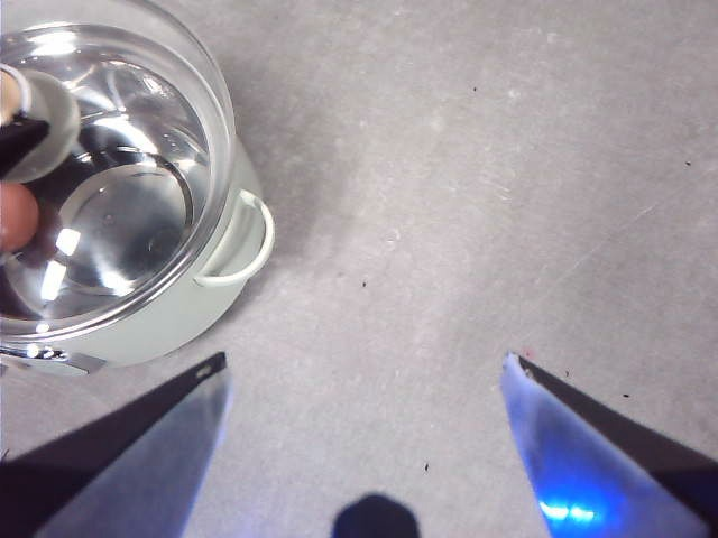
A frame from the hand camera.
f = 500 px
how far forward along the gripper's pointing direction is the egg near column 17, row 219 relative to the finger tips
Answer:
26.5 cm.
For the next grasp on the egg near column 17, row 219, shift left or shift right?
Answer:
Left.
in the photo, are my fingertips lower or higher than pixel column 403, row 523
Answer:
Higher.
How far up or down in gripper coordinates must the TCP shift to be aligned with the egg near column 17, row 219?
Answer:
Down by 3.5 cm.
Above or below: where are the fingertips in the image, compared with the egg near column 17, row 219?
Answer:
Below.
